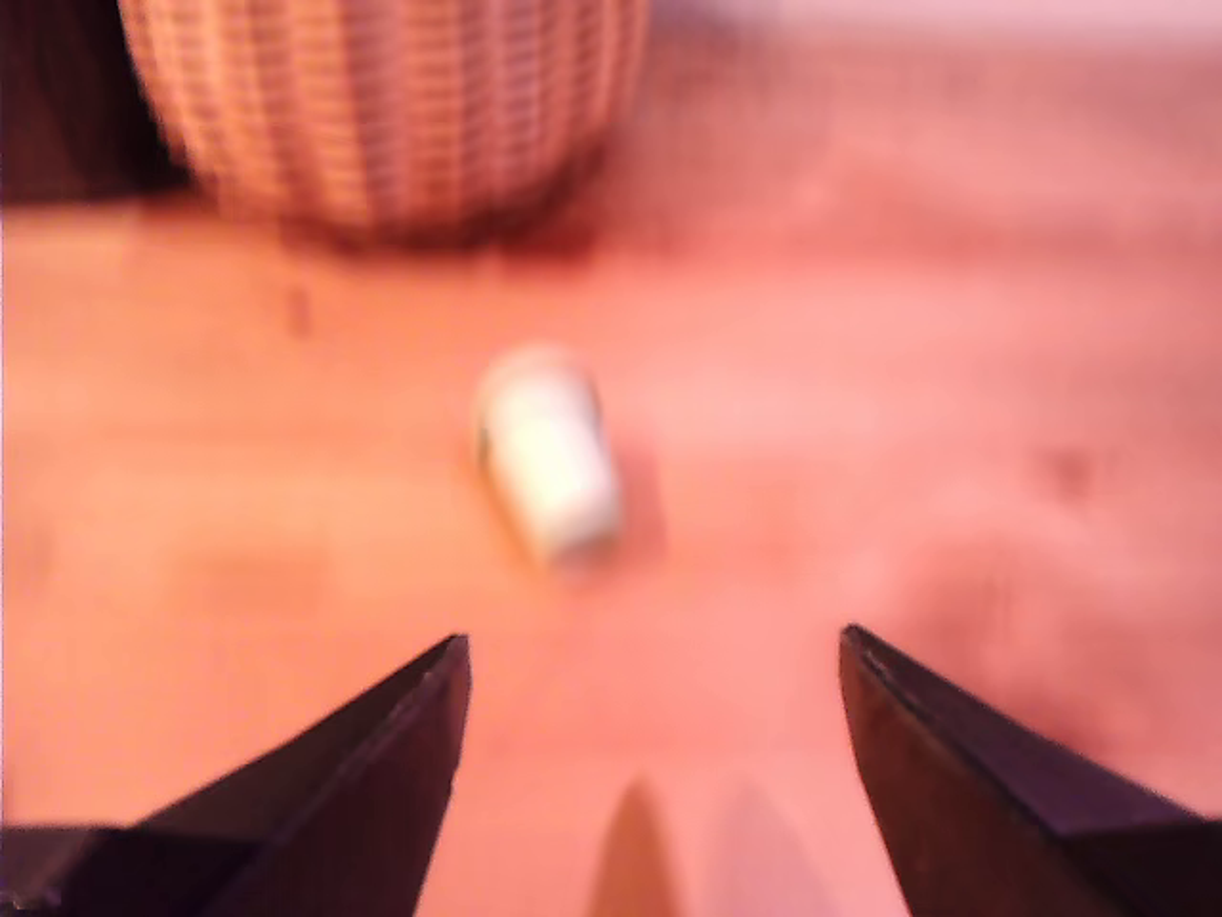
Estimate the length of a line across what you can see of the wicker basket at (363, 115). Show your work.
Physical size ≈ 16.4 cm
Edges: (159, 117), (617, 117)
Size in the image = 617 - 159 = 458 px
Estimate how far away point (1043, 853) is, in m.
0.078
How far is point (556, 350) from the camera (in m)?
0.283
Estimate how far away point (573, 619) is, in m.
0.214
